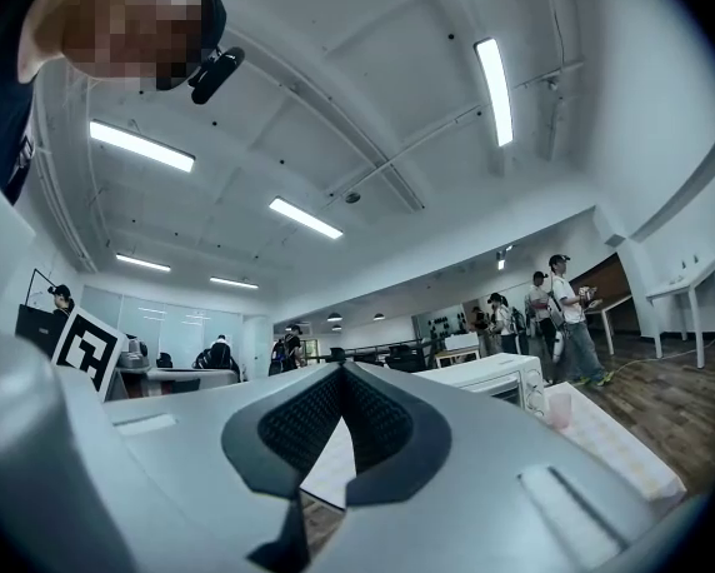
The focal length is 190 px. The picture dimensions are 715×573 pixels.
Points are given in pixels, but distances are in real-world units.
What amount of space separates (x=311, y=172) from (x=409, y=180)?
60.15 inches

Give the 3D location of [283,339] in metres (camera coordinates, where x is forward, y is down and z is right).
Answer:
(3.380, 1.027, -1.399)

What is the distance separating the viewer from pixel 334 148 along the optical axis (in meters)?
2.116

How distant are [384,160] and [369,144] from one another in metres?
0.311

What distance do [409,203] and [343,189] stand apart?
4.044 ft

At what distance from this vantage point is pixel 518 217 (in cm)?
230.8

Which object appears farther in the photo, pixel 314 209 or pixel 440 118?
pixel 314 209

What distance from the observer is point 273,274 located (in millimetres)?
5687

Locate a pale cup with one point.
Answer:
(556,410)

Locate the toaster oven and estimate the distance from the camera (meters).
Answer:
(498, 379), 0.426 meters

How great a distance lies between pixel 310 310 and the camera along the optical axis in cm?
481.1

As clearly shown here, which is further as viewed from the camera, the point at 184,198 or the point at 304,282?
the point at 304,282

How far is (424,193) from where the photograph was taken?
298.5 cm

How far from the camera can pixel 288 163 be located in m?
2.213

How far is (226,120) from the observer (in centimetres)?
141.1

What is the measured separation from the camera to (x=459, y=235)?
9.444 feet

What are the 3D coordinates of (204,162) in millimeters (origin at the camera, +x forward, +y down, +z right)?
(1816, -1704, -2128)

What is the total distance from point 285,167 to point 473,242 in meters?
3.096
